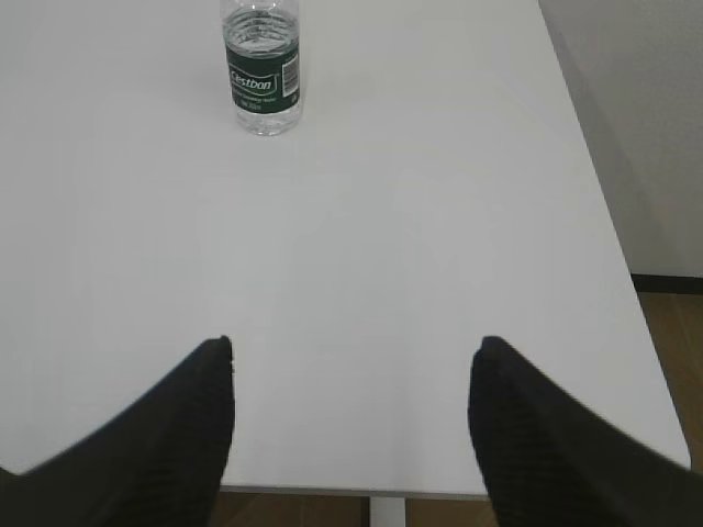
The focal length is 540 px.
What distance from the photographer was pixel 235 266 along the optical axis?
1.244 ft

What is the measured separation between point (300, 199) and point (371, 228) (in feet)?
0.20

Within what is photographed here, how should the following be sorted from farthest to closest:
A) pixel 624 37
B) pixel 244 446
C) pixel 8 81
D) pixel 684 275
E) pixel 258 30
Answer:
1. pixel 684 275
2. pixel 624 37
3. pixel 8 81
4. pixel 258 30
5. pixel 244 446

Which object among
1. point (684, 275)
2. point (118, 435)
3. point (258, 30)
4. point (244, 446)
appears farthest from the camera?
point (684, 275)

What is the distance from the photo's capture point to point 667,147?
2.888 feet

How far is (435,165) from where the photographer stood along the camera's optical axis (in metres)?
0.45

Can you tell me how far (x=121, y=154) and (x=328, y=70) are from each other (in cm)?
20.5

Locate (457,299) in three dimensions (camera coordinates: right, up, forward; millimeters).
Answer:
(72, -39, 375)

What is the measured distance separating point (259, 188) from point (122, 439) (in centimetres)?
35.5

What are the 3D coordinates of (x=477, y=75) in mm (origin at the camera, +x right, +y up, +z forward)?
(121, 164, 529)

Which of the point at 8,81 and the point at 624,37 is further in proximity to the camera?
the point at 624,37

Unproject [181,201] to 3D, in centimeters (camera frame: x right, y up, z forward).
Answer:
(-13.1, 3.2, 41.1)

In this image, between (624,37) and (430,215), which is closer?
(430,215)

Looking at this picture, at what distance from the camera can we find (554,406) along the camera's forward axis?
0.289 feet

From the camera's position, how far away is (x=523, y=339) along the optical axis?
358mm

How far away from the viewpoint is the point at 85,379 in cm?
32.4

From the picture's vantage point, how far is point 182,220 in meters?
0.40

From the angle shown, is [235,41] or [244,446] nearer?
[244,446]

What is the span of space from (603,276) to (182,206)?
0.32m

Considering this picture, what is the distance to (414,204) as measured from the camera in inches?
16.71

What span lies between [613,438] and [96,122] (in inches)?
18.50

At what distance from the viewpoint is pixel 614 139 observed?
874 mm

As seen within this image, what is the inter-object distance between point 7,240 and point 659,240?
1102 millimetres
